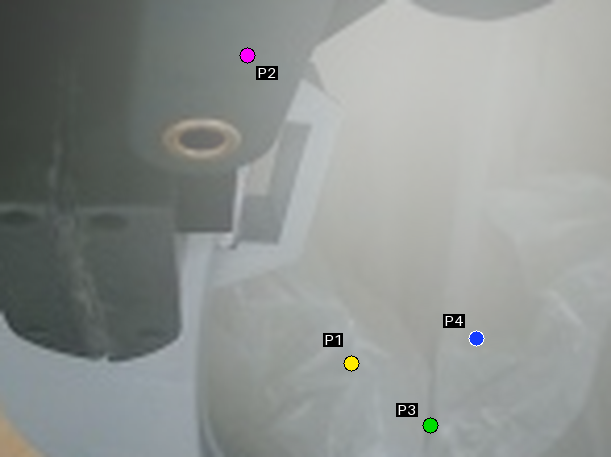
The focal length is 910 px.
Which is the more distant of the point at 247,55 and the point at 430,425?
point at 430,425

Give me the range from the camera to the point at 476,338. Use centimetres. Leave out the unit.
19.9

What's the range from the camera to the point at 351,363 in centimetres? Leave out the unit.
18.6

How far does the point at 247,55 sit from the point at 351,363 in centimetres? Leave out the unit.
12.7

